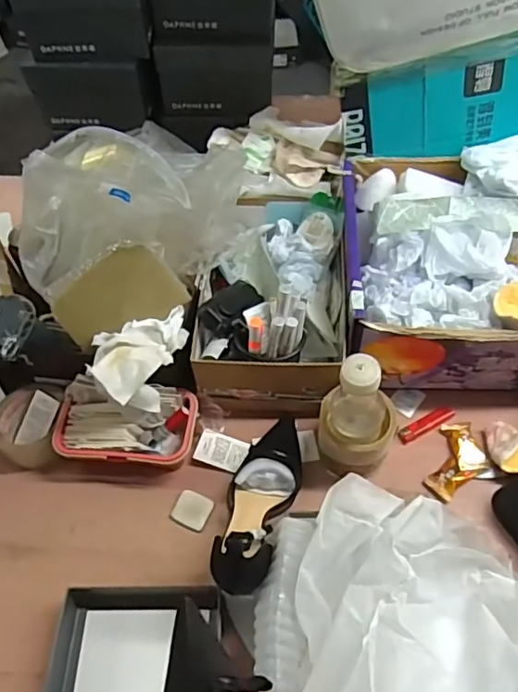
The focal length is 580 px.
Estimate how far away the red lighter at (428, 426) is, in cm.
73.4
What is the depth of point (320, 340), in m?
0.705
